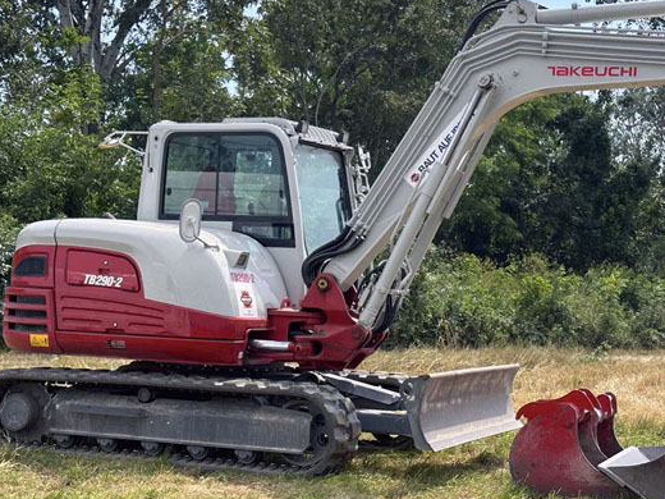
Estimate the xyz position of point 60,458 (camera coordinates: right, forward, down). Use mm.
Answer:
(-2161, 8321, 1664)

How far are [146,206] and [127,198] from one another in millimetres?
10425

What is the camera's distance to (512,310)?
19362mm

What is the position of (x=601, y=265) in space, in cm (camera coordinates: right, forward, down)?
(846, 3214, 50)

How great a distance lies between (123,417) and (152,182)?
6.78ft

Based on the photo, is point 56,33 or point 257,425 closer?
point 257,425

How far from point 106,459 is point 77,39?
73.3 feet

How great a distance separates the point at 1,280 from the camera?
16.9 m

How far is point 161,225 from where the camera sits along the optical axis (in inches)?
335

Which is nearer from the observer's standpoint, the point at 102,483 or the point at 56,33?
the point at 102,483

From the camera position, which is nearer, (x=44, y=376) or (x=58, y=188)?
(x=44, y=376)

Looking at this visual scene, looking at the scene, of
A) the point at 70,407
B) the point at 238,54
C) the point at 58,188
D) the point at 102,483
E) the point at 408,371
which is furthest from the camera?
the point at 238,54

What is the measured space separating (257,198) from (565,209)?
1022 inches

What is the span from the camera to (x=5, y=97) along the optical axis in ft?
84.0

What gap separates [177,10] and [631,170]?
15198 mm

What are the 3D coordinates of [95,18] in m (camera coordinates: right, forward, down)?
(-7.56, 33.20, -7.37)

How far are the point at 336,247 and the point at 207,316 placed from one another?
1.19m

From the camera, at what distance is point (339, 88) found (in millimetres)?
32541

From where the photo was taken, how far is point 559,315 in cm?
1947

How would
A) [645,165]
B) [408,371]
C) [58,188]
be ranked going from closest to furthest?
[408,371]
[58,188]
[645,165]

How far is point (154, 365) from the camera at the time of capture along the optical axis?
900cm

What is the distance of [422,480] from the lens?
304 inches

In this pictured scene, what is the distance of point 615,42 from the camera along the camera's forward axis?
7.53 m
